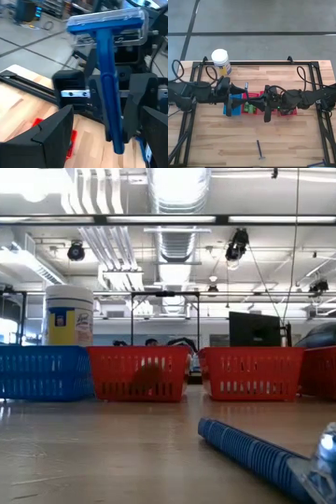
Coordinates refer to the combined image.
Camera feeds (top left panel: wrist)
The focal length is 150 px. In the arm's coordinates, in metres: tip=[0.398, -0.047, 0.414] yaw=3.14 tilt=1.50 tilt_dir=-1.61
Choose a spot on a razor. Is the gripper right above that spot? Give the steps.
Razor: at (109, 70)
Spot straight below the gripper: (107, 111)
Error right in the picture ≈ -0.013 m
Error up in the picture ≈ 0.002 m
Picture right, in the arm's axes = (cos(yaw), sin(yaw)) = (cos(3.14), sin(3.14)) = (-1.000, 0.002)
Picture up, in the arm's axes = (-sin(yaw), cos(yaw)) = (-0.002, -1.000)
Move = error right × picture right + error up × picture up = -0.013 × (-1.000, 0.002) + 0.002 × (-0.002, -1.000) = (0.013, -0.002) m
Goal = tip + move = (0.398, -0.047) + (0.013, -0.002) = (0.411, -0.049) m
Distance to move = √(0.013² + (-0.002)²) = 0.013 m
Lined up (within 0.02 m)? 0.013 < 0.02, so yes
